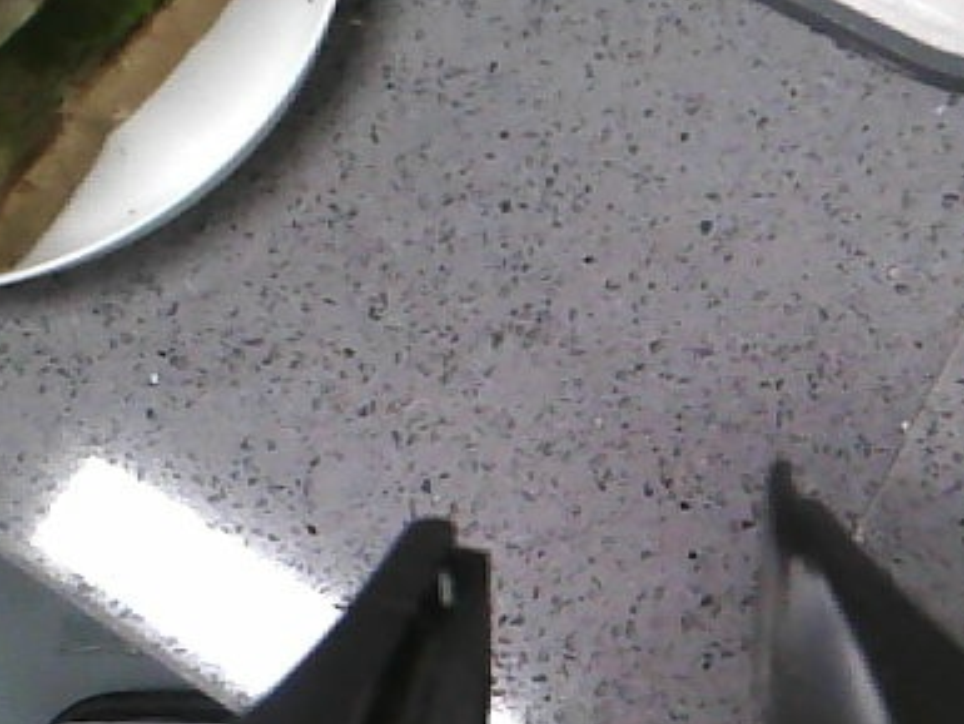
How far does the plate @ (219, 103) sit to either side of the jaws?
A: left: 9.2 centimeters
B: right: 9.2 centimeters
A
what depth is the plate at
A: 15.6 centimeters
B: 29.1 centimeters
C: 54.3 centimeters
B
